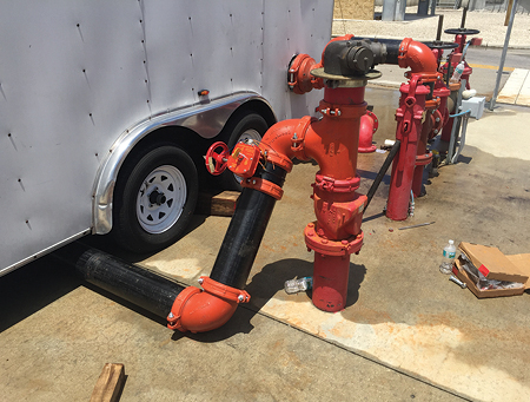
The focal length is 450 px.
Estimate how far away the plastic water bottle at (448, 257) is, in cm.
390.0
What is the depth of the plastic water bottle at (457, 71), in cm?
596.9
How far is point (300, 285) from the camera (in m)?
3.49
